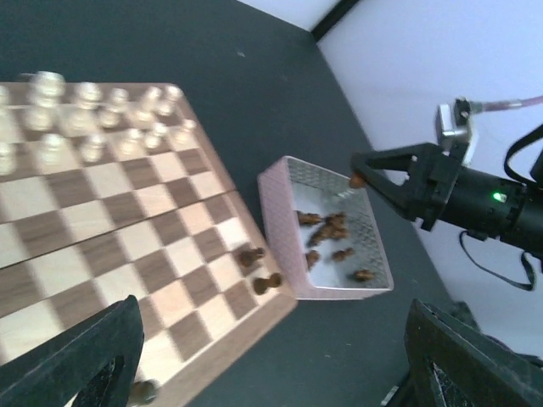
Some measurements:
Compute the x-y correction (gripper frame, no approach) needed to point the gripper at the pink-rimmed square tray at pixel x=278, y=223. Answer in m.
Right: 0.002 metres and down: 0.119 metres.
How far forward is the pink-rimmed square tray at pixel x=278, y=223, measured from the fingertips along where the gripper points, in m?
0.278 metres.
